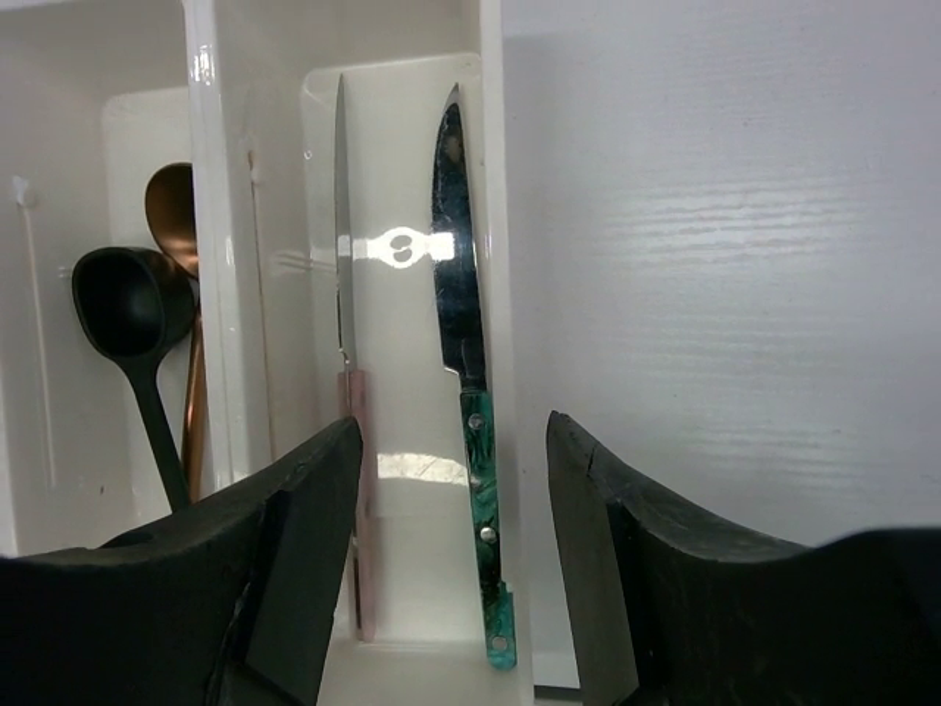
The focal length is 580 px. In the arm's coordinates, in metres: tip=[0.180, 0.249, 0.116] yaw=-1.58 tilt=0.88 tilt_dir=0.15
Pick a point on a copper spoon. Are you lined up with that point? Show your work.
Copper spoon: at (168, 197)
Where the gripper would land if lowered vertically: (500, 403)
Gap right in the image ≈ -0.132 m
Gap up in the image ≈ 0.084 m
Image right, in the arm's axes = (cos(yaw), sin(yaw)) = (cos(-1.58), sin(-1.58)) = (-0.009, -1.000)
Image up, in the arm's axes = (-sin(yaw), cos(yaw)) = (1.000, -0.009)
Move = gap right × image right + gap up × image up = -0.132 × (-0.009, -1.000) + 0.084 × (1.000, -0.009) = (0.085, 0.131) m
Goal = tip + move = (0.180, 0.249) + (0.085, 0.131) = (0.265, 0.380) m
Length of the move = √(0.085² + 0.131²) = 0.156 m
Lined up (within 0.02 m)? 0.156 ≥ 0.02, so no
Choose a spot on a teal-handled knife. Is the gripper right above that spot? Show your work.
Teal-handled knife: at (456, 268)
Where the gripper would land if lowered vertically: (500, 403)
Gap right in the image ≈ -0.017 m
Gap up in the image ≈ 0.054 m
Image right, in the arm's axes = (cos(yaw), sin(yaw)) = (cos(-1.58), sin(-1.58)) = (-0.009, -1.000)
Image up, in the arm's axes = (-sin(yaw), cos(yaw)) = (1.000, -0.009)
Move = gap right × image right + gap up × image up = -0.017 × (-0.009, -1.000) + 0.054 × (1.000, -0.009) = (0.054, 0.017) m
Goal = tip + move = (0.180, 0.249) + (0.054, 0.017) = (0.234, 0.266) m
Length of the move = √(0.054² + 0.017²) = 0.057 m
Lined up (within 0.02 m)? 0.057 ≥ 0.02, so no
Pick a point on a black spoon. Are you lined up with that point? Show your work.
Black spoon: at (136, 305)
Where the gripper would land if lowered vertically: (500, 403)
Gap right in the image ≈ -0.148 m
Gap up in the image ≈ 0.041 m
Image right, in the arm's axes = (cos(yaw), sin(yaw)) = (cos(-1.58), sin(-1.58)) = (-0.009, -1.000)
Image up, in the arm's axes = (-sin(yaw), cos(yaw)) = (1.000, -0.009)
Move = gap right × image right + gap up × image up = -0.148 × (-0.009, -1.000) + 0.041 × (1.000, -0.009) = (0.042, 0.148) m
Goal = tip + move = (0.180, 0.249) + (0.042, 0.148) = (0.222, 0.397) m
Length of the move = √(0.042² + 0.148²) = 0.154 m
Lined up (within 0.02 m)? 0.154 ≥ 0.02, so no
